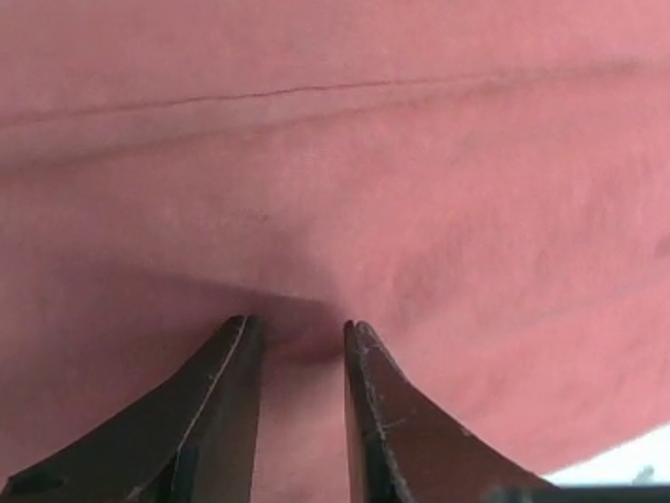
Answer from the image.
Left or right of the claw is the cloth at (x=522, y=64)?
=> right
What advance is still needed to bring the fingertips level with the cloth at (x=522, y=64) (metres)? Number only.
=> 0.058
